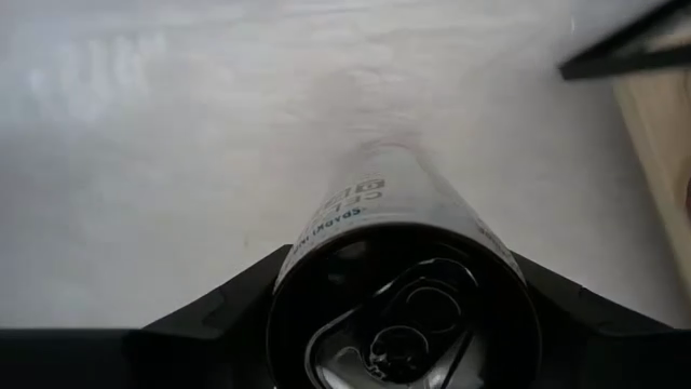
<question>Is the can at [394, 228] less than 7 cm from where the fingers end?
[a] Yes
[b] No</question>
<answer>a</answer>
